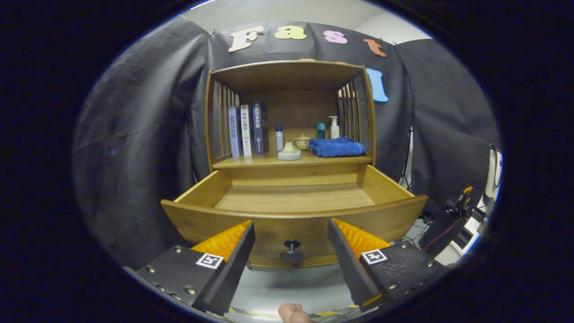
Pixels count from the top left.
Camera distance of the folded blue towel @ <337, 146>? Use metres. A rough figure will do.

Roughly 0.48 m.

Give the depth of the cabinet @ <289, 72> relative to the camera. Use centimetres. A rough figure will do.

I'd estimate 45 cm.

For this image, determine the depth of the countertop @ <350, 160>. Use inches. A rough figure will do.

Close to 18 in.

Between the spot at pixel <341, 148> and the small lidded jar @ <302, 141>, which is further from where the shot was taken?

That would be the small lidded jar @ <302, 141>.

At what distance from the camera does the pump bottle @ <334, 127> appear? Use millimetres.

I'd say 675 mm.

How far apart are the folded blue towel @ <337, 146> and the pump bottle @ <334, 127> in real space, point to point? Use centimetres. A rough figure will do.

Roughly 25 cm.

